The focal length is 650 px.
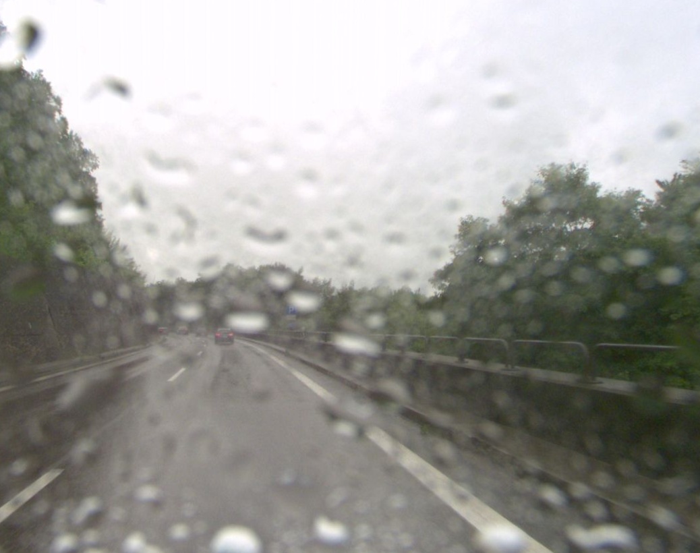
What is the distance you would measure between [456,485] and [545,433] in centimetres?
189

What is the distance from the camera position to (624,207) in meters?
31.1

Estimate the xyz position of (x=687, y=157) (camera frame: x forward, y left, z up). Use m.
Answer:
(38.92, -17.33, 6.04)

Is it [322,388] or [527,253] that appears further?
[527,253]

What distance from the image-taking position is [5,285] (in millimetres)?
21723

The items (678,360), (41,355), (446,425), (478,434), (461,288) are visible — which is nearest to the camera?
(478,434)

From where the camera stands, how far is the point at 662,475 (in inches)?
227

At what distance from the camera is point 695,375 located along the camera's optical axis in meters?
28.6

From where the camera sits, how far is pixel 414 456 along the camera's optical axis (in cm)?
756

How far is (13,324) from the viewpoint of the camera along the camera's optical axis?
69.4 feet

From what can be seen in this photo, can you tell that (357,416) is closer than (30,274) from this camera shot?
Yes

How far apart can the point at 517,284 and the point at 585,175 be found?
5933mm

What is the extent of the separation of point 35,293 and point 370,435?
835 inches

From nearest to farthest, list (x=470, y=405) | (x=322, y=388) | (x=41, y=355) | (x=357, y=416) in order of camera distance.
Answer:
(x=470, y=405), (x=357, y=416), (x=322, y=388), (x=41, y=355)

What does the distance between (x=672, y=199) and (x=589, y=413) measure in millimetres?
32770

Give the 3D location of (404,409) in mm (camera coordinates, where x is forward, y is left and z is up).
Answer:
(11041, -813, -2192)

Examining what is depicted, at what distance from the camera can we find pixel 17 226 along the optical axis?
31.1 metres

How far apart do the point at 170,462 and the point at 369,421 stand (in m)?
4.08

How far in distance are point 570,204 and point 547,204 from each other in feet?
8.42

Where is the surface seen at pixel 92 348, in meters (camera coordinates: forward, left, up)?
(31.66, 13.33, -3.63)

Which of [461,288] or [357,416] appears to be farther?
[461,288]

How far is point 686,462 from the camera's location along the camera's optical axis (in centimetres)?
556

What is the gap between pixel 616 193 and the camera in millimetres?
34435
